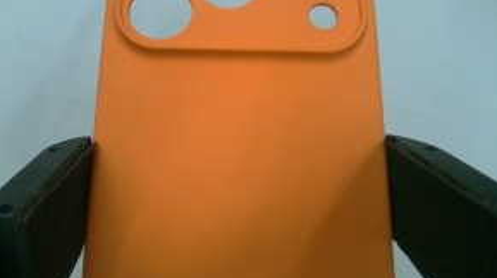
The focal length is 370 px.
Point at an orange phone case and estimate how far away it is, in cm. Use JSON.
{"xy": [239, 253], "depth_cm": 8.1}
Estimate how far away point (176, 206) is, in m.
0.08
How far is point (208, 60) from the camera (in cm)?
8.9
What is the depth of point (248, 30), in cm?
9.1
